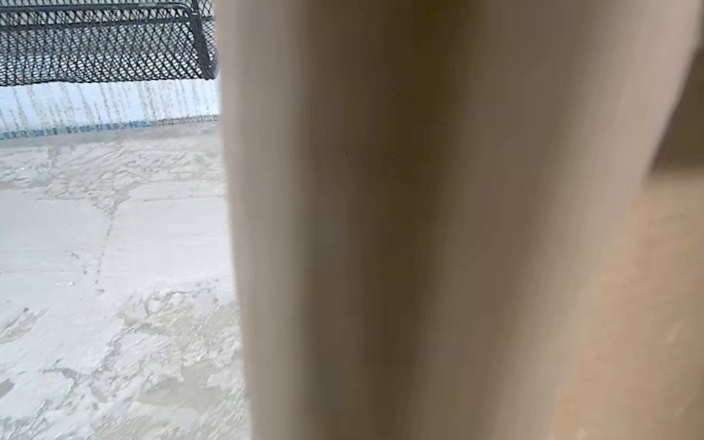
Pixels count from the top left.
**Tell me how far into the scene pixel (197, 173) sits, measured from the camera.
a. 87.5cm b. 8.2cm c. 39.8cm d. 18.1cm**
c. 39.8cm

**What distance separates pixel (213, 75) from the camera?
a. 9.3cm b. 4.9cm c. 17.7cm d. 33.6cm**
d. 33.6cm

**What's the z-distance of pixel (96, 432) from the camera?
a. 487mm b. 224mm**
b. 224mm

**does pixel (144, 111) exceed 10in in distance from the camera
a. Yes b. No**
a. Yes

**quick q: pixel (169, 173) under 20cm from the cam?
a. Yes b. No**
b. No

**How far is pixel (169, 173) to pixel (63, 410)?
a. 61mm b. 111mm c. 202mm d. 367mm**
c. 202mm

